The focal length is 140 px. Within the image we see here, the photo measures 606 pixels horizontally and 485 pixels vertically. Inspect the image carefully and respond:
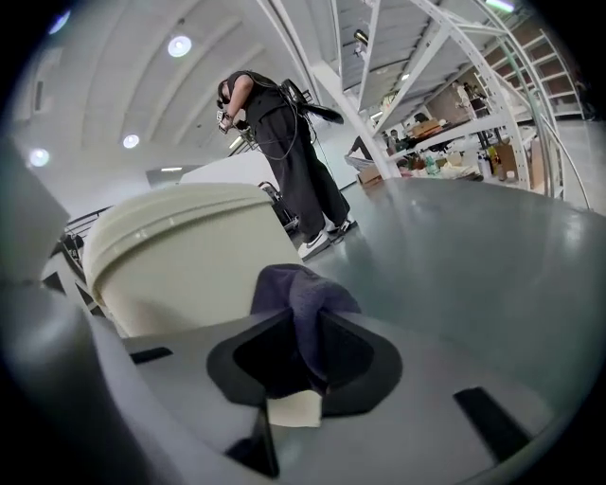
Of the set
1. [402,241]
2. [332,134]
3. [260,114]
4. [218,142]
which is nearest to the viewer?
[402,241]

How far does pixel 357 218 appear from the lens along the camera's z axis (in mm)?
1159

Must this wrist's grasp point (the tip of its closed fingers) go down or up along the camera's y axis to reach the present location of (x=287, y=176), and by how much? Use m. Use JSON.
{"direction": "up", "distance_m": 0.440}

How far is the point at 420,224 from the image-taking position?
53.4 cm

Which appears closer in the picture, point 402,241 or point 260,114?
point 402,241

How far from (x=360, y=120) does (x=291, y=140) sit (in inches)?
67.61

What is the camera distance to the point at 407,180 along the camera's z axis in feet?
4.23

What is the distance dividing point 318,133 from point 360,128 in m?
3.80

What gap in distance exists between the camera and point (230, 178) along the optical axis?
3.60m

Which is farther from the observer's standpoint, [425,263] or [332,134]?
[332,134]

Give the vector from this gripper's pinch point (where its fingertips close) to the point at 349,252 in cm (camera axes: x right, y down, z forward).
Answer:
(24.8, 2.1, 61.4)

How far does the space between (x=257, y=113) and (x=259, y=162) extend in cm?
290.5

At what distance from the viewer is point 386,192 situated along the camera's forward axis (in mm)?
1339

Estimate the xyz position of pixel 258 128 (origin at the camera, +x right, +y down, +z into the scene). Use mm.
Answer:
(-291, -703, 760)

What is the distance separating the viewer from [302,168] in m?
0.83

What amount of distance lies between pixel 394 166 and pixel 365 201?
99.4 cm

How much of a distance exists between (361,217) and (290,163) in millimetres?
690

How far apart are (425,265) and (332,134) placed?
19.353 feet

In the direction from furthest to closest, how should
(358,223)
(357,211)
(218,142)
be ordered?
(218,142), (357,211), (358,223)

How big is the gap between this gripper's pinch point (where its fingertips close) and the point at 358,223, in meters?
1.04

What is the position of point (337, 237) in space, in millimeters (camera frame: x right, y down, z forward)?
(246, -7, 1018)

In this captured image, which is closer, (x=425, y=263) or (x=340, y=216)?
(x=425, y=263)

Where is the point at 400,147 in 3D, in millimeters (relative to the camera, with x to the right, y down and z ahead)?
(1119, -1055, 1306)

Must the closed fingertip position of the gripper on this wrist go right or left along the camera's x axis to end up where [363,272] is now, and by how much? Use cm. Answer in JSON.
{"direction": "right", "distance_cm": 23.5}

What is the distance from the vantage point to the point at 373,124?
1609 mm

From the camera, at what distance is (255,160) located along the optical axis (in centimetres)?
329.5

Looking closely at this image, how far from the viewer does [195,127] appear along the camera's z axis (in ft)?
13.52
